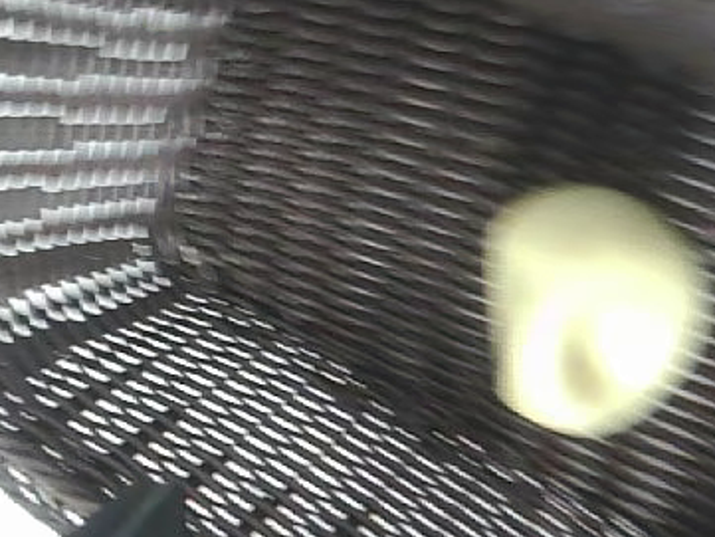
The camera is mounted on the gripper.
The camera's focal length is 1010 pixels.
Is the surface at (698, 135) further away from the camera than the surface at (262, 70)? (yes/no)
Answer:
No.
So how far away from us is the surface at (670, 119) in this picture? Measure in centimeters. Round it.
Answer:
Roughly 27 centimetres.
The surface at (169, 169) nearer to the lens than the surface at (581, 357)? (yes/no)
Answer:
No.
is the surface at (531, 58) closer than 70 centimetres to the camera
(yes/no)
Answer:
Yes.
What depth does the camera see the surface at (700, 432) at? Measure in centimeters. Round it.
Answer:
Roughly 27 centimetres.
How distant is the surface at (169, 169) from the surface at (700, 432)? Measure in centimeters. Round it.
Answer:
Roughly 19 centimetres.
